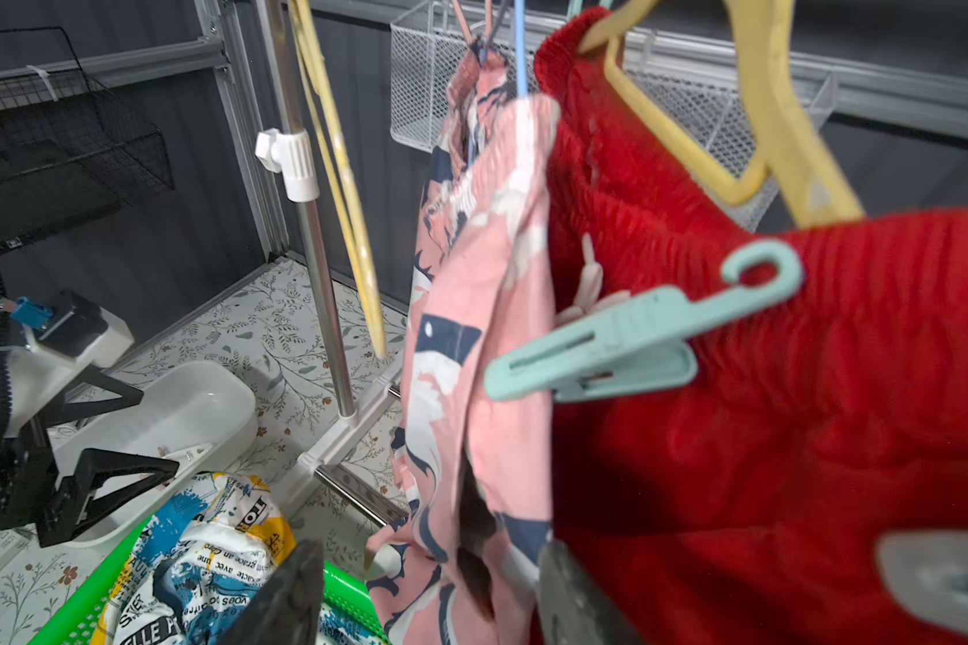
sensor-to-mint clothespin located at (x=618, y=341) distance = 9.9 centimeters
the mint clothespin horizontal offset from tool tip = right 4.6 centimeters
Image up/down needed from the gripper's centerline for the mint clothespin = up
